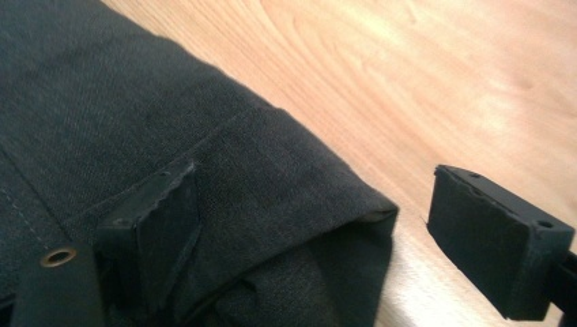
Q1. Pick the farther one: the spot at pixel (300,289) or the spot at pixel (407,21).
1) the spot at pixel (407,21)
2) the spot at pixel (300,289)
A1. 1

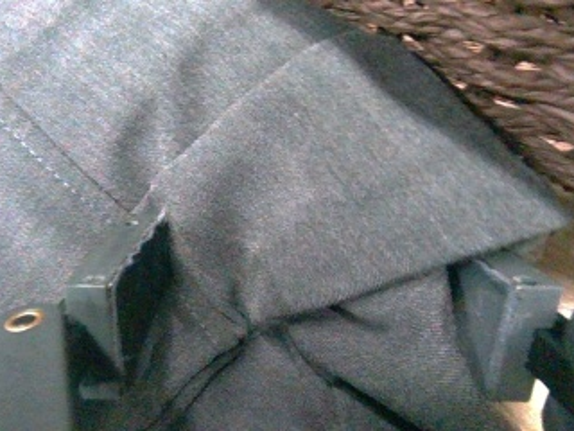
Q2. Pick the farther one: the spot at pixel (531,164) or the spot at pixel (106,18).
1) the spot at pixel (531,164)
2) the spot at pixel (106,18)
A2. 2

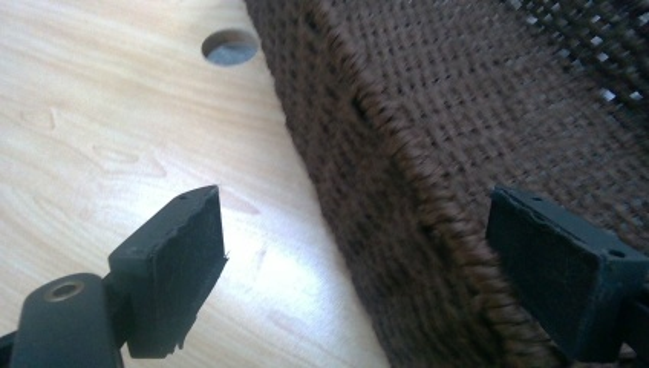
Q3. Pick the farther one: the spot at pixel (250,66) or the spot at pixel (622,200).
1) the spot at pixel (250,66)
2) the spot at pixel (622,200)
A3. 1

